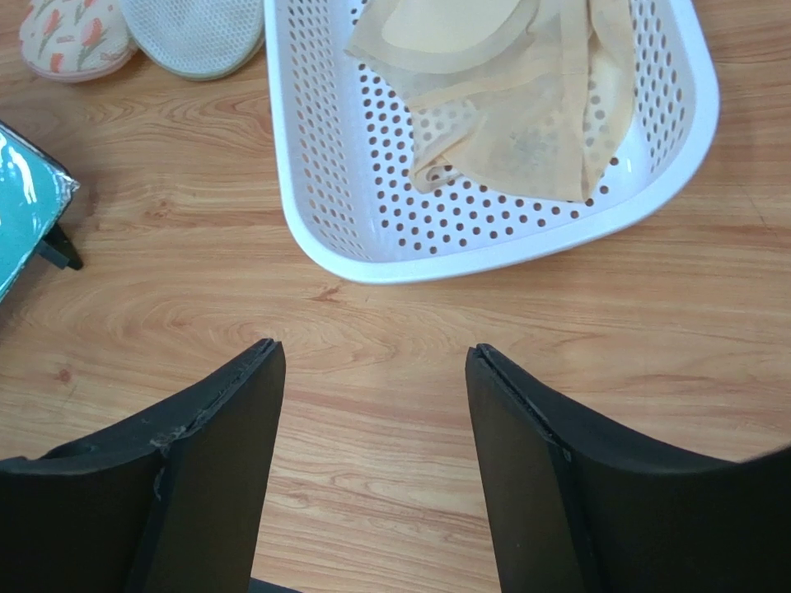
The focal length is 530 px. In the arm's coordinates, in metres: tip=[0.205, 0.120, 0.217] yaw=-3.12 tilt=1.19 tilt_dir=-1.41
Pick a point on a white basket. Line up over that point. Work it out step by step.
White basket: at (382, 233)
Where the gripper would land: (483, 409)
Error right in the picture ≈ -0.064 m
Error up in the picture ≈ 0.128 m
Picture right, in the arm's axes = (cos(yaw), sin(yaw)) = (cos(-3.12), sin(-3.12)) = (-1.000, -0.022)
Picture up, in the arm's axes = (-sin(yaw), cos(yaw)) = (0.022, -1.000)
Move = error right × picture right + error up × picture up = -0.064 × (-1.000, -0.022) + 0.128 × (0.022, -1.000) = (0.067, -0.127) m
Target = tip + move = (0.205, 0.120) + (0.067, -0.127) = (0.272, -0.007) m
Distance to move = √(0.067² + (-0.127)²) = 0.144 m
Lined up already (within 0.02 m)? 0.144 ≥ 0.02, so no
